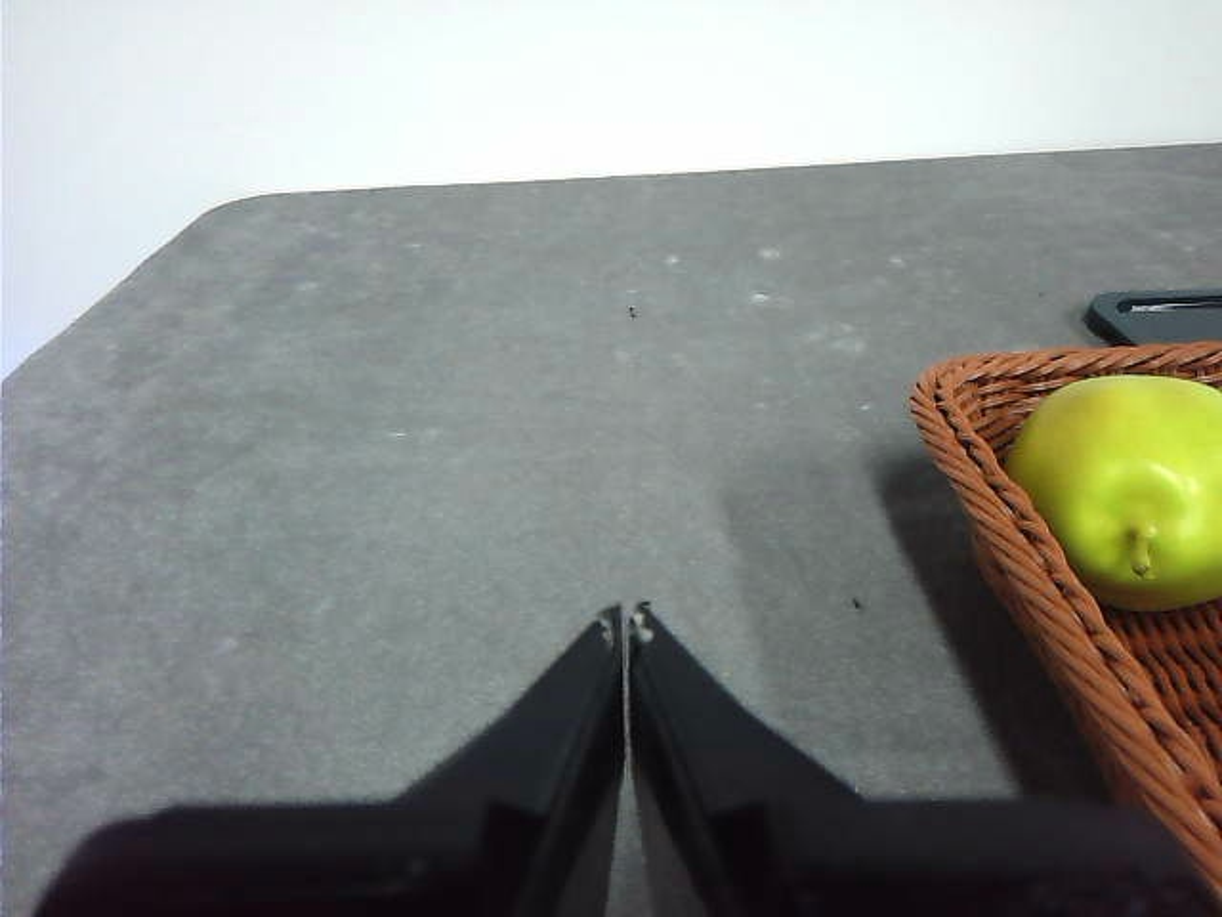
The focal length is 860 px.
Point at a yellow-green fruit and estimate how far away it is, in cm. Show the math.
Position in the image: (1127, 488)
Edge pixels: (1114, 375), (1114, 606)
Size in pixels = 606 − 375 = 231 px
Physical size ≈ 6.9 cm
Depth = focal length × physical size / size in pixels = 860 × 6.9 / 231 = 25.7 cm
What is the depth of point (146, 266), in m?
0.610
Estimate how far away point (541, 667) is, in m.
0.283
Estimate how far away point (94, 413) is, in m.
0.436
